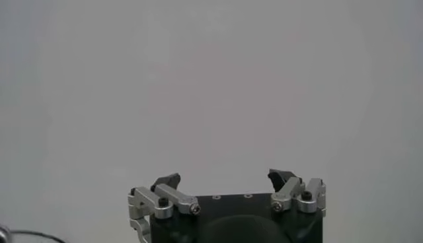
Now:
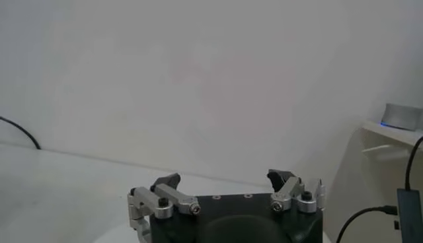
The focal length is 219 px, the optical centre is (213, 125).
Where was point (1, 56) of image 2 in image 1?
[42, 171]
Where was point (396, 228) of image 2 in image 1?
out of view
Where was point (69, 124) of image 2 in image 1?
[105, 231]
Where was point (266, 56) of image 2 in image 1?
[309, 132]
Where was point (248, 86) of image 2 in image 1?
[294, 168]
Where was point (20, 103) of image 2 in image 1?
[58, 214]
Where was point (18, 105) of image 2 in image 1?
[57, 217]
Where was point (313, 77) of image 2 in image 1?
[374, 147]
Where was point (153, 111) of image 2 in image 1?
hidden
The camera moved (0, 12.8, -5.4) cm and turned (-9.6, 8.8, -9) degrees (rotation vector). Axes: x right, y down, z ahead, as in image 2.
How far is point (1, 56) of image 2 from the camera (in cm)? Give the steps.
Match in image 1: (42, 171)
Lens distortion: small
With the camera's turn undone = (42, 171) rotated by (9.6, -8.8, 9) degrees = (-20, 104)
Shift in y = 104 - 56 = 48 px
Pixels from centre = 104 - 125 = -21 px
Depth = (focal length · move down - pixels from centre · move ahead) / shift = (219 · 12.8 - (-21) · (-5.4)) / 48 = (2803.2 - 113.4) / 48 = 2689.8 / 48 = 56.0 cm
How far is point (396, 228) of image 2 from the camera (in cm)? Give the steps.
Match in image 1: out of view, so can't triangulate
Estimated depth ≈ 35.0 cm
